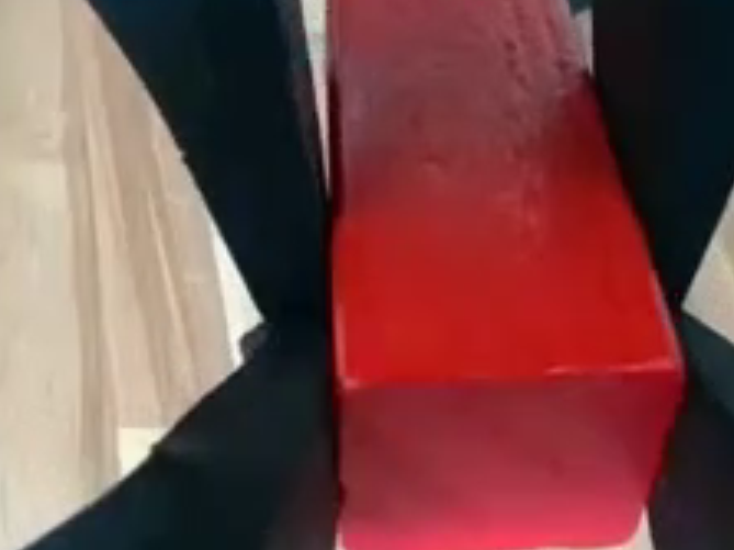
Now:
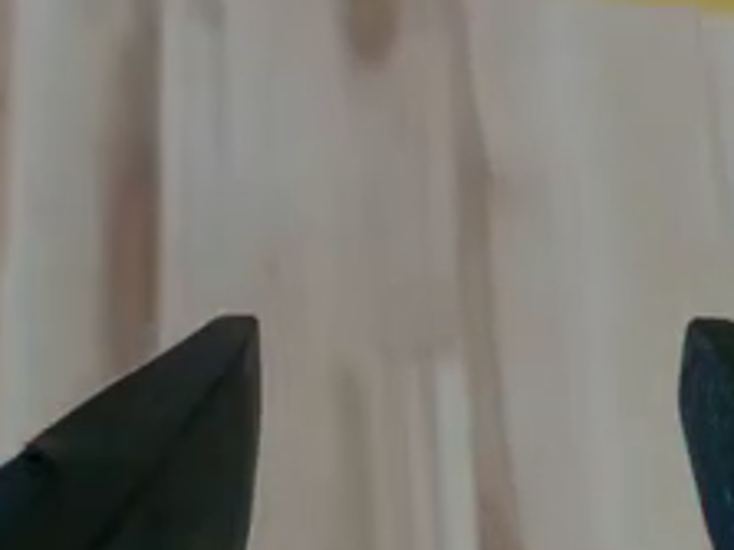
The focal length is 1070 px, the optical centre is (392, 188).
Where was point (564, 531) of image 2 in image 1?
out of view
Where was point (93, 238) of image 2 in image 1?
out of view
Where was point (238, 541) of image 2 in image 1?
on the gripper
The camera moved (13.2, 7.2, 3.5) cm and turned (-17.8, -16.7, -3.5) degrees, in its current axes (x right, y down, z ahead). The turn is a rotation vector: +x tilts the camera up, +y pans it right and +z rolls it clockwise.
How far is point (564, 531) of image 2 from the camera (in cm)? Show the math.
Match in image 1: out of view, so can't triangulate
Depth ≈ 30.7 cm
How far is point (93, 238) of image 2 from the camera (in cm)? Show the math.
Match in image 1: out of view, so can't triangulate
Depth ≈ 30.5 cm
